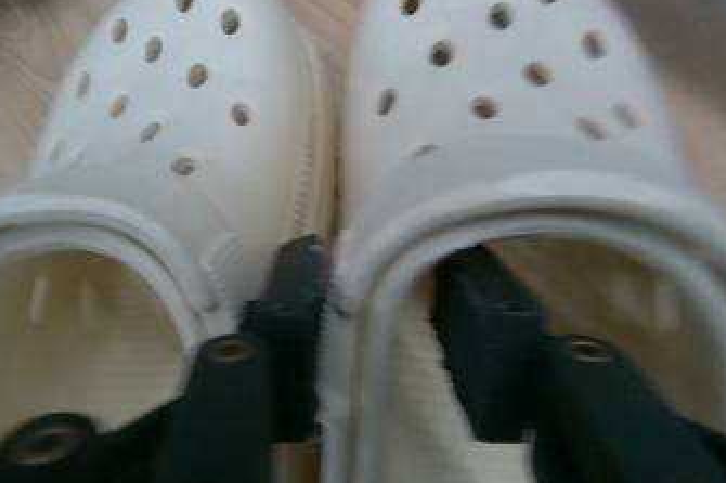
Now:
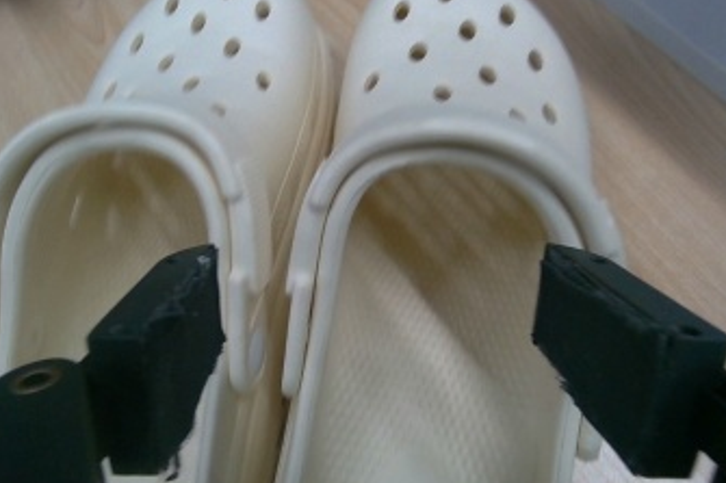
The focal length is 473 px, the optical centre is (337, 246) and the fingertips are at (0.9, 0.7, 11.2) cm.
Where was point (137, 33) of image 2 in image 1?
[82, 73]
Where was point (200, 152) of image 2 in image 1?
[151, 251]
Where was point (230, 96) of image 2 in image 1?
[200, 141]
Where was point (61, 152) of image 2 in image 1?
out of view
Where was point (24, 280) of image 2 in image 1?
out of view
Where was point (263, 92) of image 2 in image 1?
[241, 129]
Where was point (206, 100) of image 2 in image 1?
[170, 152]
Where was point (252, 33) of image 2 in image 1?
[220, 53]
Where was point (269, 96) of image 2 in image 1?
[250, 134]
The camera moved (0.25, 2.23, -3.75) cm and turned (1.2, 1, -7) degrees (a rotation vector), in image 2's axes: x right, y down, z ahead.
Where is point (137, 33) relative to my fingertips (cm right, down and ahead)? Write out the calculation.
In image 1: (82, 73)
Lens distortion: small
With the camera's turn undone = (82, 73) rotated by (-1.2, -1, 7) degrees = (96, 52)
Disparity in x = 96 - 137 = -41 px
Pixels from centre = 96 - 337 = -241 px
Depth = (focal length * move right - pixels from centre * move ahead) / disparity = (473 * 0.25 - (-241) * (-3.75)) / (-41) = (118.25 - 903.75) / (-41) = -785.5 / (-41) = 19.2 cm
Right of the camera = (x - centre x) * depth / focal length = (137 - 337) * 19.2 / 473 = -8.1 cm
Down from the camera = (y - centre y) * depth / focal length = (33 - 246) * 19.2 / 473 = -8.6 cm
From the fingertips = (right, down, depth) - fingertips = (-8.1, -8.6, 19.2) - (0.9, 0.7, 11.2) = (-9.0, -9.3, 8.0) cm
Between the fingers? no
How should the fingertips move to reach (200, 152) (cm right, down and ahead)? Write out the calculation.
In image 1: (151, 251)
Lens distortion: small
With the camera's turn undone = (151, 251) rotated by (-1.2, -1, 7) degrees = (142, 238)
Disparity in y = 238 - 152 = 86 px
Pixels from centre = 238 - 246 = -8 px
Depth = (focal length * move down - pixels from centre * move ahead) / disparity = (473 * 2.23 - (-8) * (-3.75)) / 86 = (1054.79 - 30) / 86 = 1024.79 / 86 = 11.9 cm
Right of the camera = (x - centre x) * depth / focal length = (200 - 337) * 11.9 / 473 = -3.4 cm
Down from the camera = (y - centre y) * depth / focal length = (152 - 246) * 11.9 / 473 = -2.4 cm
From the fingertips = (right, down, depth) - fingertips = (-3.4, -2.4, 11.9) - (0.9, 0.7, 11.2) = (-4.3, -3.1, 0.7) cm
Between the fingers? no
